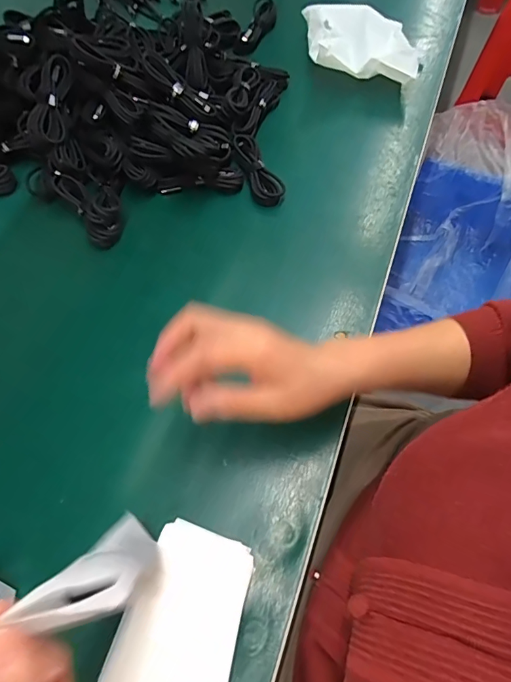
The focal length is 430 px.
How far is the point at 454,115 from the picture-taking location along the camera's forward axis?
4.386 feet

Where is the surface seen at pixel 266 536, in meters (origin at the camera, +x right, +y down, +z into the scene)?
(0.009, 0.164, 0.360)

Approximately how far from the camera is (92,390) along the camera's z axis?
502 millimetres

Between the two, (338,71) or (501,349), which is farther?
(338,71)

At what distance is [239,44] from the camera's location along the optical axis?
0.673 m

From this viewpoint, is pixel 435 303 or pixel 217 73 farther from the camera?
pixel 435 303

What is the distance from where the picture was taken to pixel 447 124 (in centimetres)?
133.1

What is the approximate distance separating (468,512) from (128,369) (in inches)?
15.75

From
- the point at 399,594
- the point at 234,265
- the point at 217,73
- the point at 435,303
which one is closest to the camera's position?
the point at 399,594

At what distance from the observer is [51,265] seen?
50.4 cm

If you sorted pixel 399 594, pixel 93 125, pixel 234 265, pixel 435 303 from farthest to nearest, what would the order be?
pixel 435 303 → pixel 93 125 → pixel 234 265 → pixel 399 594

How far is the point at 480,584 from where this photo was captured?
19.6 centimetres

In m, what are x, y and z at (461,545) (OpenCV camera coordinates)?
(0.101, 0.100, 0.209)

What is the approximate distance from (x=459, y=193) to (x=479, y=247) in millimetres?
200

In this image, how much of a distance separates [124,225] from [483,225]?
1302mm

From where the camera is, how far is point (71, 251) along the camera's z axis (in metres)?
0.508

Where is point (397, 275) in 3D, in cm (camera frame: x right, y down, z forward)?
(45.6, -21.0, 137.7)

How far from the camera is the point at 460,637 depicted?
7.51 inches

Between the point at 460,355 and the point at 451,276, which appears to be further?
the point at 451,276

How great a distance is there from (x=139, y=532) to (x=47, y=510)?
0.565 ft

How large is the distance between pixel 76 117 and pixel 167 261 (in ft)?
0.798

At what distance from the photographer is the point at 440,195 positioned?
1.366m

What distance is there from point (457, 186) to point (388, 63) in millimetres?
881
